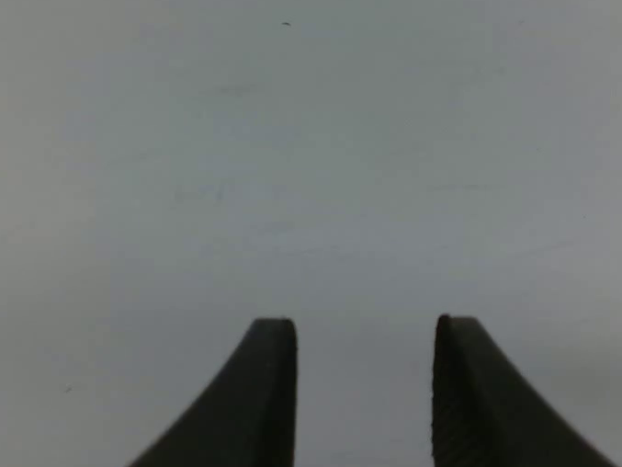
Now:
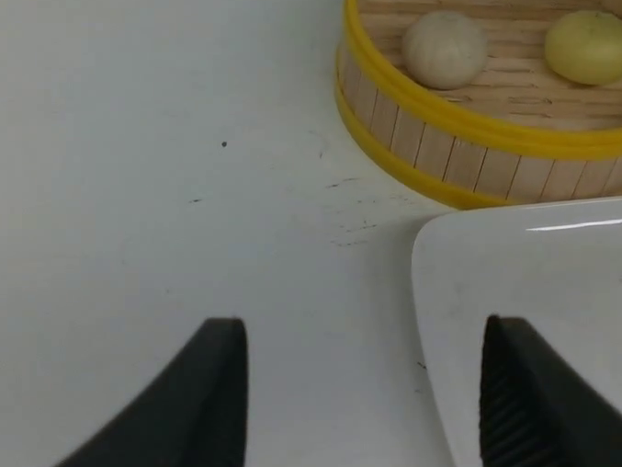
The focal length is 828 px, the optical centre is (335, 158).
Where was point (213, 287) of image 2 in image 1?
[572, 31]
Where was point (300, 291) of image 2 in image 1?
out of view
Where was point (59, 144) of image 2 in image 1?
out of view
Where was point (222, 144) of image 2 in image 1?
out of view
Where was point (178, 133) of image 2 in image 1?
out of view
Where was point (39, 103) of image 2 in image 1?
out of view
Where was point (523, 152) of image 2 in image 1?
out of view
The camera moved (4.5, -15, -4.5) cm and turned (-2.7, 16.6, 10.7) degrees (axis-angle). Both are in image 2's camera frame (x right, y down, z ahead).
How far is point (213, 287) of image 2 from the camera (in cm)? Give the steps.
In image 1: (572, 31)
Lens distortion: small
With the camera's turn undone = (572, 31) rotated by (2.7, -16.6, -10.7) degrees = (298, -23)
Parallax in y = -23 - 287 = -310 px
Pixels from centre = -23 - 158 = -181 px
Depth = (focal length * move down - pixels from centre * move ahead) / parallax = (828 * (-15) - (-181) * (-4.5)) / (-310) = (-12420 - 814.5) / (-310) = -13234.5 / (-310) = 42.7 cm
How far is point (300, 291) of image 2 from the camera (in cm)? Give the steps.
In image 1: out of view, so can't triangulate
Depth by eye ≈ 43.3 cm
